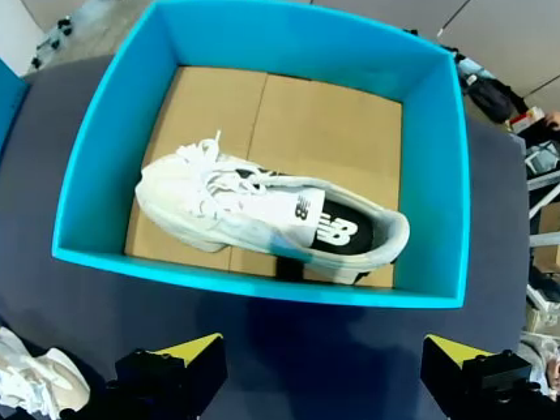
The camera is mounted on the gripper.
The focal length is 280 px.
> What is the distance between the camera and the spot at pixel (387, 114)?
Its depth is about 376mm.
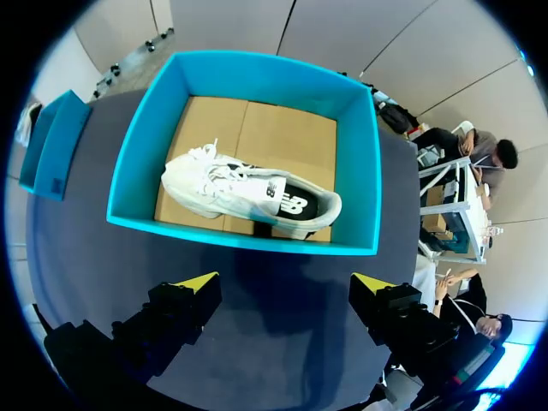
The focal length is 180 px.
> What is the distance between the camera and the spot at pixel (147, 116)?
Its depth is about 189mm.
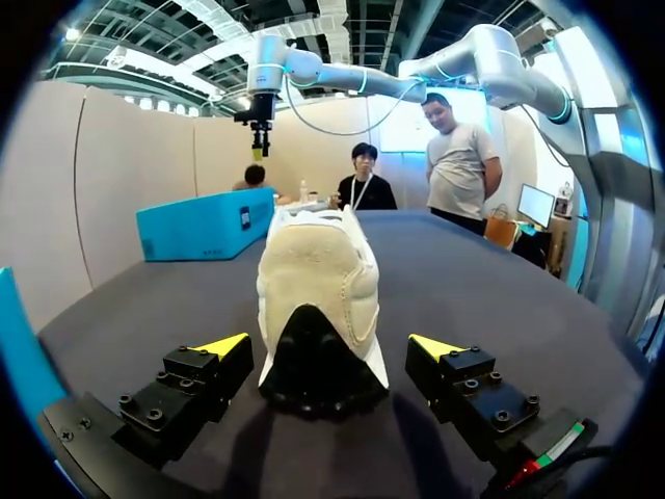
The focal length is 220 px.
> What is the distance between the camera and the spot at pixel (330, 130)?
Its depth is about 2136mm.
